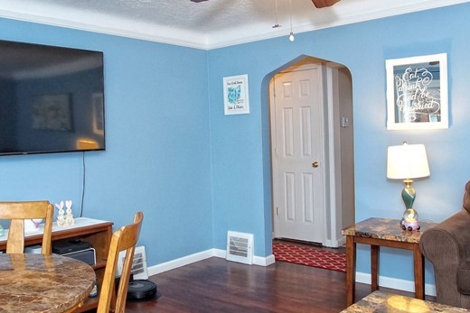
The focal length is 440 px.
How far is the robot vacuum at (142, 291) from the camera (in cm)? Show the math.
Endpoints: (127, 290), (157, 291)
Actual span ≈ 25.0 cm
Apparent span = √((157 − 127)² + (291 − 290)²) = 30 px
Distance from the camera = focal length × actual span ÷ apparent span = 440 × 25.0 ÷ 30 = 366.7 cm
